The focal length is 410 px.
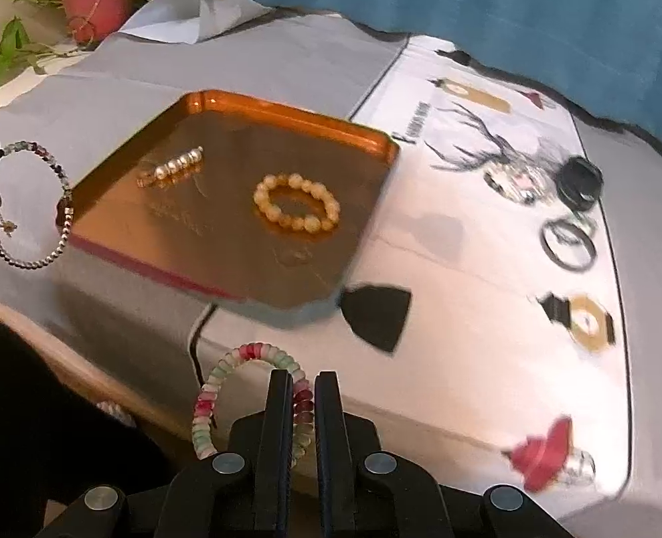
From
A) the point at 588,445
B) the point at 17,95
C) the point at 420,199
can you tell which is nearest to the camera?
the point at 588,445

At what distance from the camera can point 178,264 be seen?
291 mm

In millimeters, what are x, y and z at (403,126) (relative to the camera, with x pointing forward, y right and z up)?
(464, 88, 169)

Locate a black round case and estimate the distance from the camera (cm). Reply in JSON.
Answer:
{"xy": [582, 181], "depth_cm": 39.8}

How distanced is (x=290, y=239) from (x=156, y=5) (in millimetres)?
595

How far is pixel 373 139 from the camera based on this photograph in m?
0.416

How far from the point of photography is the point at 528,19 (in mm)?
529

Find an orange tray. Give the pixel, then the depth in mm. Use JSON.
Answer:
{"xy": [299, 124], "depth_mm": 432}

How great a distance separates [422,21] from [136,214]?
0.630 metres

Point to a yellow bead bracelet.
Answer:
(297, 203)

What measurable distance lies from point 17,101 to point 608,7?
0.937 meters

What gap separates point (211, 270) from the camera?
0.290 metres

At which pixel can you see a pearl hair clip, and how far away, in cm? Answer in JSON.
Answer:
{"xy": [170, 168], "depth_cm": 35.6}

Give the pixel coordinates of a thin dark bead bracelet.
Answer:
[29, 206]

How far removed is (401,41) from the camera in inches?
27.49

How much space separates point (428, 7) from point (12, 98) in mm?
737

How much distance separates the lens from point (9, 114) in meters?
0.431

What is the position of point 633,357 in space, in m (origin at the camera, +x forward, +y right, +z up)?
(0.280, 0.263, -0.075)

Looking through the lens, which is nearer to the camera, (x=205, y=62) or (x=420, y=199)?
(x=420, y=199)

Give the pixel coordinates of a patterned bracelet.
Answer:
(513,178)

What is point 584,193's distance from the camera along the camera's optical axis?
1.291 ft

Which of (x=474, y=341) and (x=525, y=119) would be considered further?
(x=525, y=119)

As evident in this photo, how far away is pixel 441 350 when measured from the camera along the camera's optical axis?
0.882 feet
